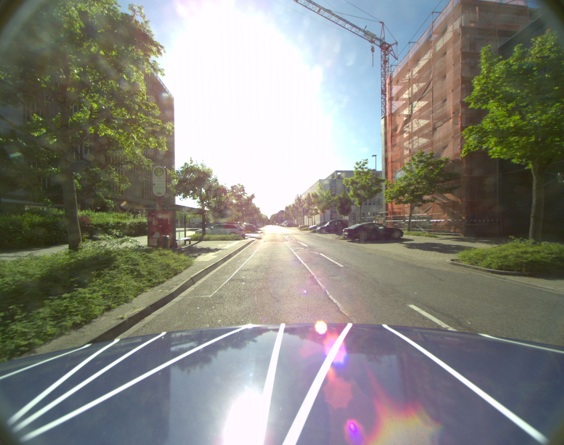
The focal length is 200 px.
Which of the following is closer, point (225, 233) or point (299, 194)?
point (225, 233)

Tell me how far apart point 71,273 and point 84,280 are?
313 mm

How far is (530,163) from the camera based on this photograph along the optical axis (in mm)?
5979

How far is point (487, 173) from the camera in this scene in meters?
16.7

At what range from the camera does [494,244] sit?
39.7 ft

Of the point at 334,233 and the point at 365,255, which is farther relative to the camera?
the point at 334,233

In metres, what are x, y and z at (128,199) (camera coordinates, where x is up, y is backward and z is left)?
(3.74, -29.52, 23.05)

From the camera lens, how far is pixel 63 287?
3.47 meters

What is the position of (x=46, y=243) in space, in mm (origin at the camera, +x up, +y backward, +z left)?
(-1098, -11351, 13588)

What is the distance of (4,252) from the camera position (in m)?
9.54

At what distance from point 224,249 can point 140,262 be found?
242 inches

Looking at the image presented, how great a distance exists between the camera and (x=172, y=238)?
31.9 feet

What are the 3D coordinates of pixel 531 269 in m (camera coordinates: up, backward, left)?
(-1.22, -5.41, -6.79)

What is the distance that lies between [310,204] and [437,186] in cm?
2202

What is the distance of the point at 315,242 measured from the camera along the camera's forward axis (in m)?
15.9

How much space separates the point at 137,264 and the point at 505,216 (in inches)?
1034

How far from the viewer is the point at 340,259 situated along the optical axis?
843cm

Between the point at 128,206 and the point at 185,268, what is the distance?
40.4m

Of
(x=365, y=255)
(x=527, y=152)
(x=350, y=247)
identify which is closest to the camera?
(x=527, y=152)

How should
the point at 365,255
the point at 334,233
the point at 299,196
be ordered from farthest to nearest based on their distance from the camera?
1. the point at 299,196
2. the point at 334,233
3. the point at 365,255

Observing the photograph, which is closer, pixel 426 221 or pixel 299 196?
pixel 426 221

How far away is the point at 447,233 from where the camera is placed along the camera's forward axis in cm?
1888

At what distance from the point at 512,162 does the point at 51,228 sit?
21.3 m
